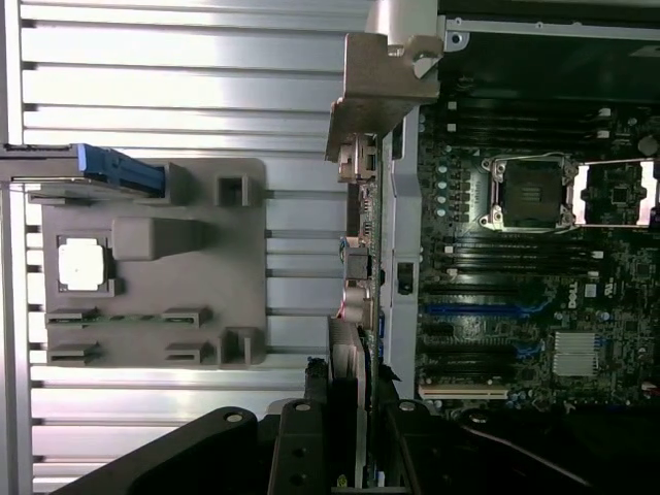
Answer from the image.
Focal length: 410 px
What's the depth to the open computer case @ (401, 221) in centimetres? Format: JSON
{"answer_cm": 24.5}
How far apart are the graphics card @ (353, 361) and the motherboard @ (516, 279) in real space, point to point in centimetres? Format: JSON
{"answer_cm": 32.1}
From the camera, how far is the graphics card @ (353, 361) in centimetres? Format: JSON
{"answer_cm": 13.5}
